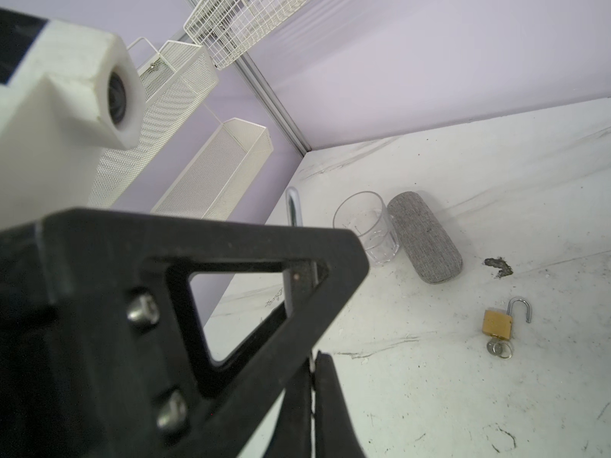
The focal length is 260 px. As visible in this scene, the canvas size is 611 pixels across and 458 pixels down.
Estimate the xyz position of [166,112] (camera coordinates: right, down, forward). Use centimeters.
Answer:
(-23.8, -18.7, 44.1)

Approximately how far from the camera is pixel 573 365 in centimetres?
23.8

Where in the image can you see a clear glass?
(366, 226)

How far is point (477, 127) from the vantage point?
45.4 cm

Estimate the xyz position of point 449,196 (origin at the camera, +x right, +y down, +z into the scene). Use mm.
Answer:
(234, -49, 411)

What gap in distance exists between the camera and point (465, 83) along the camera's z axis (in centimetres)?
45.1

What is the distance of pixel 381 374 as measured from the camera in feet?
1.08

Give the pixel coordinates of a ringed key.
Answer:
(499, 348)

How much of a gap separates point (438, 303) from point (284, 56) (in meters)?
0.59

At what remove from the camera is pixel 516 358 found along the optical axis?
0.865ft

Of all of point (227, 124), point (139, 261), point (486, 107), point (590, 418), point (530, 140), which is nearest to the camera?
point (139, 261)

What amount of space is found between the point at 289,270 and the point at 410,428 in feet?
0.98

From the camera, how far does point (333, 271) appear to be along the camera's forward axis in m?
0.08

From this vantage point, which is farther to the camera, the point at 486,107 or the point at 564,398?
the point at 486,107

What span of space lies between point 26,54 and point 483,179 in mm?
478

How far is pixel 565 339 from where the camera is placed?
0.818 ft

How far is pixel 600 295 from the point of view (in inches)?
9.89

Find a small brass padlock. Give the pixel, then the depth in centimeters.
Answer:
(497, 323), 28.0 centimeters

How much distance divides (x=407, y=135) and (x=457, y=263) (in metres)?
0.33

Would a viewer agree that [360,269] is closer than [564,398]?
Yes

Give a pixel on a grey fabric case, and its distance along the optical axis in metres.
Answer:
[424, 236], 0.358 metres
